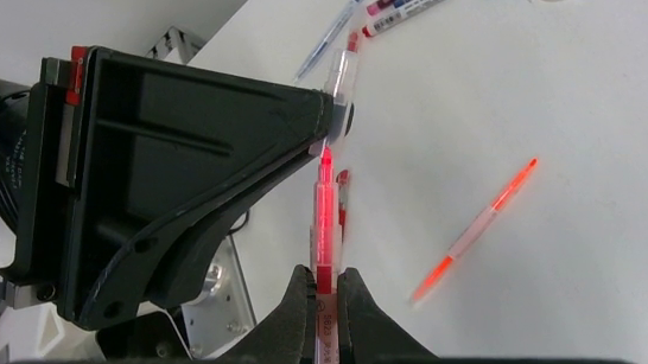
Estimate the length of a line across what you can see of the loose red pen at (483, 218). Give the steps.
Actual size ≈ 14.0 cm
Edge pixels: (412, 302), (535, 159)
Apparent size = √((535 - 412)² + (302 - 159)²) = 189 px
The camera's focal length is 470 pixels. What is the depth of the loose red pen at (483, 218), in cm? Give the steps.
Distance from the camera = focal length × actual size / apparent size = 470 × 14.0 / 189 = 34.8 cm
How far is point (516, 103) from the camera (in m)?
0.35
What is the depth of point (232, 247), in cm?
49.6
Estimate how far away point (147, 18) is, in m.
0.64
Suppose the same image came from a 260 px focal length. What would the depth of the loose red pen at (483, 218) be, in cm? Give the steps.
Distance from the camera = focal length × actual size / apparent size = 260 × 14.0 / 189 = 19.3 cm
